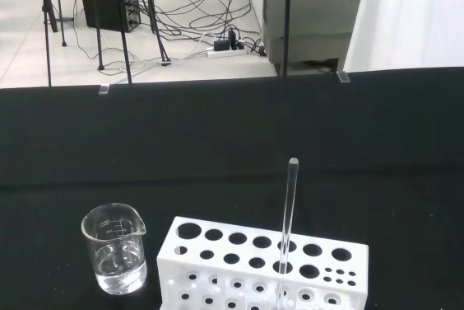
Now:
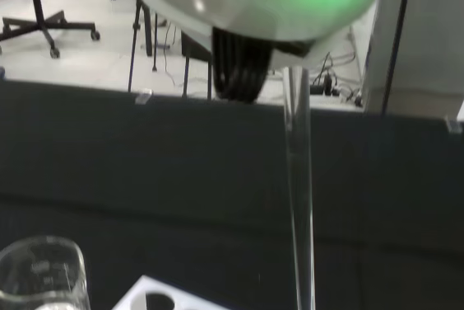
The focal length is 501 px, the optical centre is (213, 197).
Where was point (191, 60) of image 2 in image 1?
[101, 31]
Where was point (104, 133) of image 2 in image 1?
[86, 124]
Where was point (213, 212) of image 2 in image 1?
[191, 170]
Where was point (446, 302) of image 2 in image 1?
[353, 201]
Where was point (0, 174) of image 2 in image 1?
[20, 169]
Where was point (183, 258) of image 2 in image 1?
[181, 205]
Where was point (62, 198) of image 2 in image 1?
[78, 179]
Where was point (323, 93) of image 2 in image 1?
[230, 48]
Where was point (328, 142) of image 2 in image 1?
[258, 104]
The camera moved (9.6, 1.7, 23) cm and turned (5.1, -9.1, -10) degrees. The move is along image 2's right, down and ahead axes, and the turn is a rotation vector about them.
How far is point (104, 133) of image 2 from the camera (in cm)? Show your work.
In image 1: (86, 124)
Lens distortion: small
With the camera's turn undone = (86, 124) rotated by (-5.1, 9.1, 10) degrees = (179, 157)
Parallax in x = 179 - 104 = 75 px
Pixels from centre = 179 - 213 = -34 px
Depth = (focal length * move right - pixels from centre * move ahead) / parallax = (501 * 9.6 - (-34) * 23) / 75 = (4809.6 - (-782)) / 75 = 5591.6 / 75 = 74.6 cm
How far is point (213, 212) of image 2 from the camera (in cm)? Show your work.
In image 1: (191, 170)
Lens distortion: small
With the camera's turn undone = (191, 170) rotated by (-5.1, 9.1, 10) degrees = (272, 218)
Parallax in x = 272 - 213 = 59 px
Pixels from centre = 272 - 213 = 59 px
Depth = (focal length * move right - pixels from centre * move ahead) / parallax = (501 * 9.6 - 59 * 23) / 59 = (4809.6 - 1357) / 59 = 3452.6 / 59 = 58.5 cm
